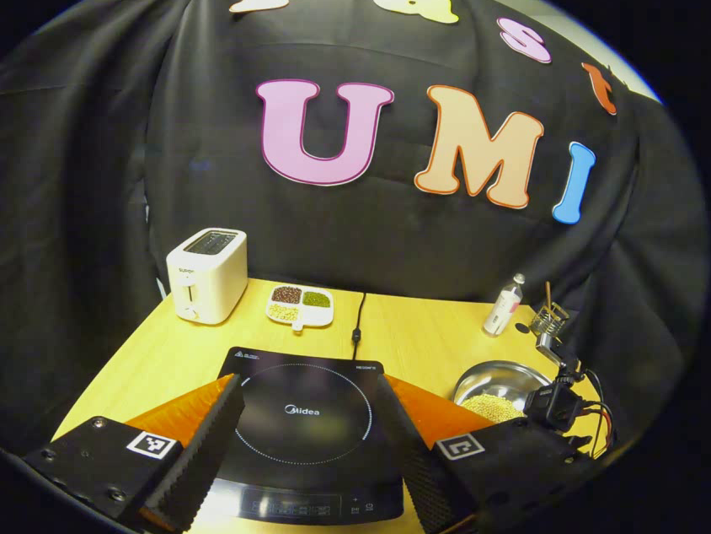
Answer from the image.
- Determine the distance from point (264, 432) to point (246, 374).
Options: 0.194 m | 0.116 m
- 0.116 m
- Determine the distance from the pale wooden worktop at (427, 333) to the small plastic bottle at (504, 304).
Options: 0.371 m | 0.214 m
- 0.214 m
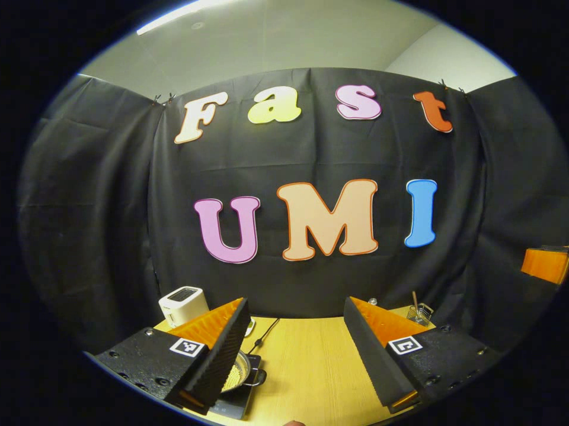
- Determine the distance from point (153, 191) to the white toaster at (183, 305).
Options: 0.662 m | 1.319 m
- 0.662 m
- Determine the distance from point (297, 197) to point (208, 157).
Options: 0.457 m | 0.308 m
- 0.457 m
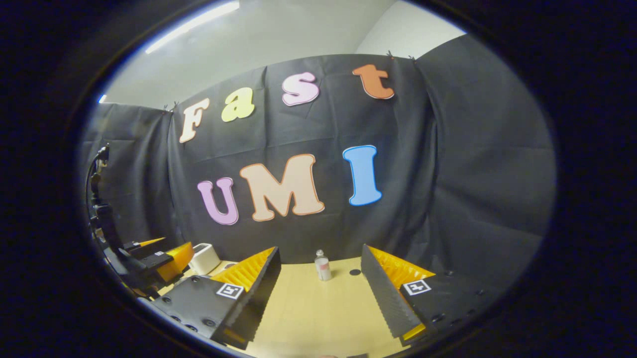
- Determine the distance from the small bottle at (323, 266) to point (334, 81).
Options: 1.017 m | 2.059 m
- 1.017 m
- Determine the distance from point (288, 118) to the dark disc at (355, 271).
Options: 0.898 m | 3.800 m | 1.847 m | 7.818 m
- 0.898 m
